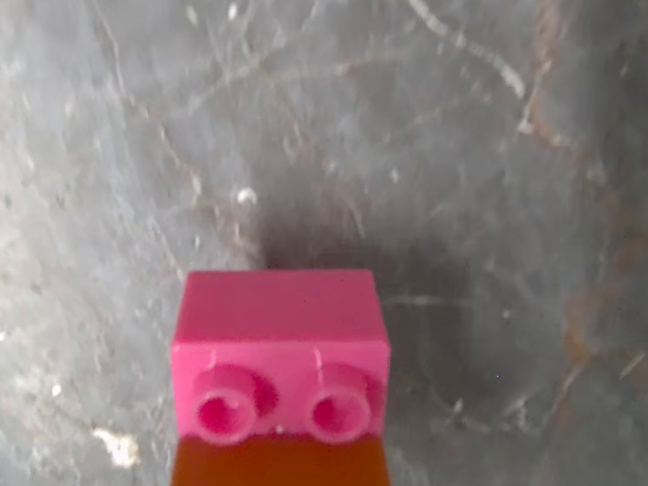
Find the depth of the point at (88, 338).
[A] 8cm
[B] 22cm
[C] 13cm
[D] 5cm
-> C
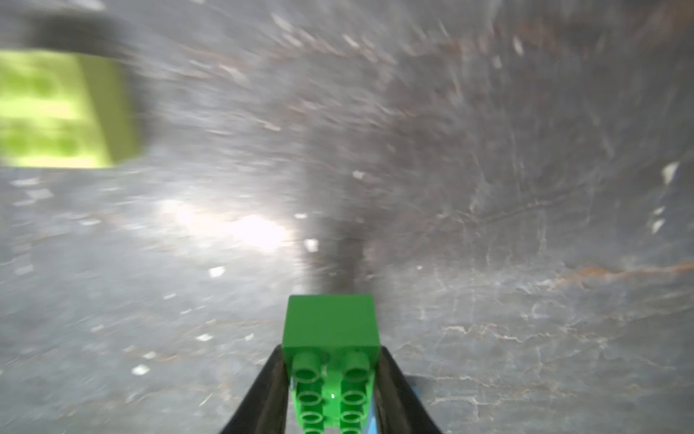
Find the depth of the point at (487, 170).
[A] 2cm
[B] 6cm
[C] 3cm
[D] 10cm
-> D
